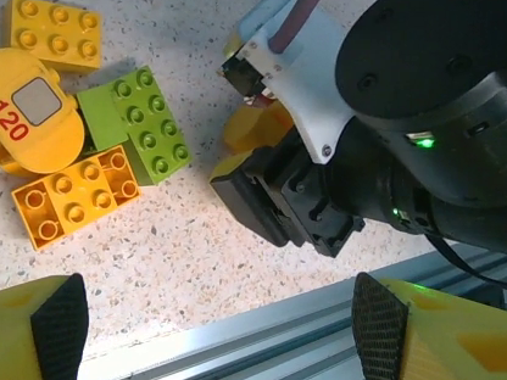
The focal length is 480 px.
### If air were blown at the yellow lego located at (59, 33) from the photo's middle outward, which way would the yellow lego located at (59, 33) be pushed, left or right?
left

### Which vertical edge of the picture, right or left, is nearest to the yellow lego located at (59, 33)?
left

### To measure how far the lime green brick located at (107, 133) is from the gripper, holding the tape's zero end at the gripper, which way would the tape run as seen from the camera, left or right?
left

